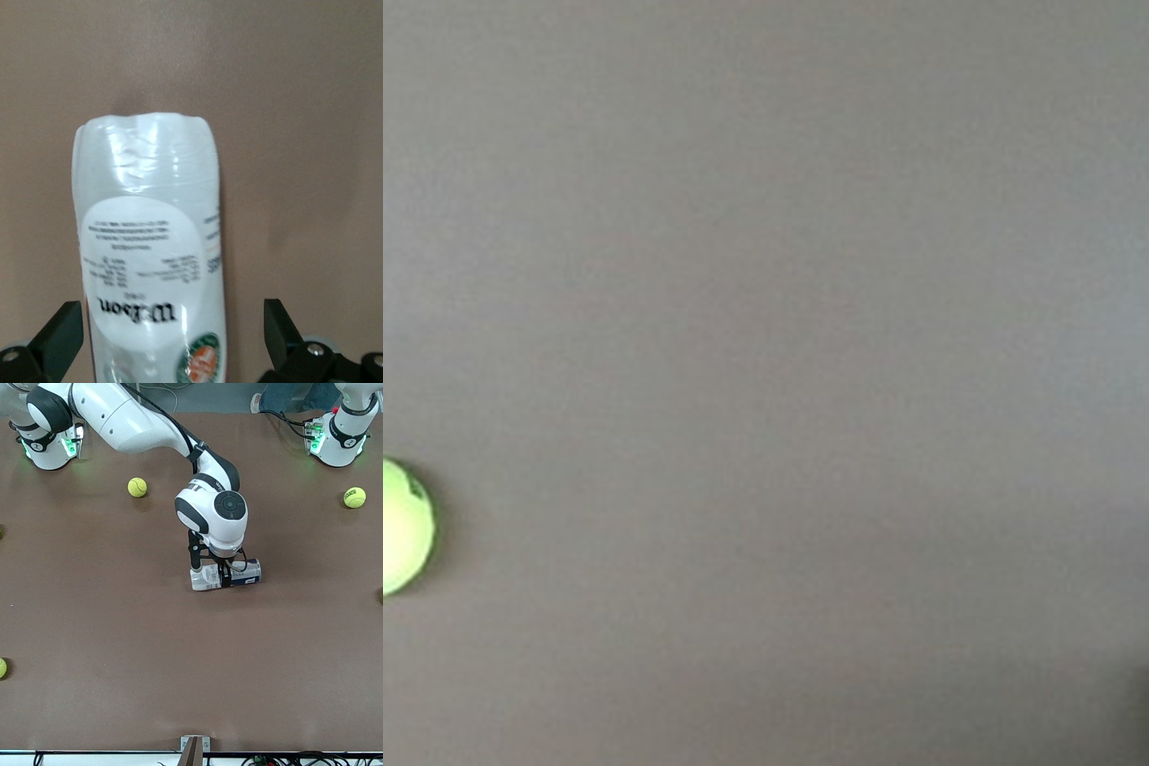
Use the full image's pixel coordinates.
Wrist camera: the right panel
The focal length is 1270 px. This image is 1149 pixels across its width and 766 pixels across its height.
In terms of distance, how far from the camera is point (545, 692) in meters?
0.618

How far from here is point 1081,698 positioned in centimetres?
65.5

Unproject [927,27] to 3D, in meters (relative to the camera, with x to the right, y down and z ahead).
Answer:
(0.075, -0.169, 0.641)

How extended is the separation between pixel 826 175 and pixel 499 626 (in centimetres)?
27.3

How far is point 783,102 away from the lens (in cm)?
63.2

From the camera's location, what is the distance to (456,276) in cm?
61.1

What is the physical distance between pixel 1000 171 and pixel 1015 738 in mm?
282

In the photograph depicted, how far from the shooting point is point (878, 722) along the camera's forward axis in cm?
64.1

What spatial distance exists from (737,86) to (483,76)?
12.3 centimetres

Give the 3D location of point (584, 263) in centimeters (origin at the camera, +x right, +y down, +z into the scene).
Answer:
(-8.9, -5.8, 61.9)

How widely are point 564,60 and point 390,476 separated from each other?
0.216 metres

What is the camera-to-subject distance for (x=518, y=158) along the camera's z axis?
0.615m

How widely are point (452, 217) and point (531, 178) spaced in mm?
42

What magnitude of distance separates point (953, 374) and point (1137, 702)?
192mm

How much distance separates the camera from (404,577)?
0.568m

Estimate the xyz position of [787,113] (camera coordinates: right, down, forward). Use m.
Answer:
(0.008, -0.129, 0.632)

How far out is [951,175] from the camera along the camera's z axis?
2.111 ft

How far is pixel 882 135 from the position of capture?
0.639 meters
